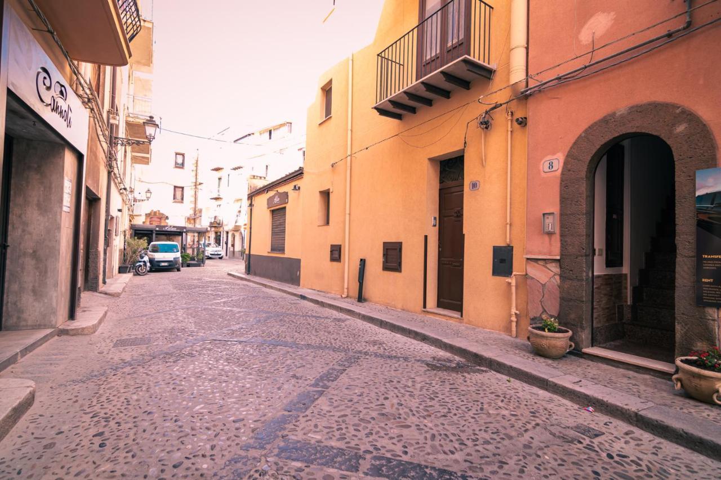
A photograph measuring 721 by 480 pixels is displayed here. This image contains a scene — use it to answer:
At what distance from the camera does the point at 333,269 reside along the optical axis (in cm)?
1149

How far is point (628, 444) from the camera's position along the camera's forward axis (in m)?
2.97

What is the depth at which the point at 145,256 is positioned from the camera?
1984 centimetres

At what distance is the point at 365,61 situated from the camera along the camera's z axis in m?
10.3

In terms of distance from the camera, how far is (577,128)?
5145 mm

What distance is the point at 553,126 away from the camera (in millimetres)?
5438

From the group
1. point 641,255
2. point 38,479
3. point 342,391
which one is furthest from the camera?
point 641,255

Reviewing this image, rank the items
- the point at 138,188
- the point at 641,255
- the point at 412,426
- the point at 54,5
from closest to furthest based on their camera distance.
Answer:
the point at 412,426, the point at 54,5, the point at 641,255, the point at 138,188

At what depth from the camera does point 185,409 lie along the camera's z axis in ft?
10.6

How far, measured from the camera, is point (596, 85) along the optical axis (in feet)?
16.2

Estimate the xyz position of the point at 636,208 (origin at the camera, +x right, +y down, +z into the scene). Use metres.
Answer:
(4.33, -0.49, 6.04)

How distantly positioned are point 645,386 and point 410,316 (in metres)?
4.25

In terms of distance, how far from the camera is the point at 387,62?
8.98 meters

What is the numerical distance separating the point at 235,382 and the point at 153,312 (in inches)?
207

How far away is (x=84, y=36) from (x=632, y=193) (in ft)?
27.2

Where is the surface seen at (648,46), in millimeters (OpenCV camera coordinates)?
(3297, -2217, 4410)

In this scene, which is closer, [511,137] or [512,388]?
[512,388]

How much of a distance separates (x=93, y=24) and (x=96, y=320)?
175 inches

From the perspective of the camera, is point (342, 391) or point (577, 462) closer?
point (577, 462)

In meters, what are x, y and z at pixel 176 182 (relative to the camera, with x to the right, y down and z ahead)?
(-17.37, -5.46, 36.28)

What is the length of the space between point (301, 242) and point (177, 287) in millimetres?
4402

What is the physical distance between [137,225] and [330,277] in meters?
22.3
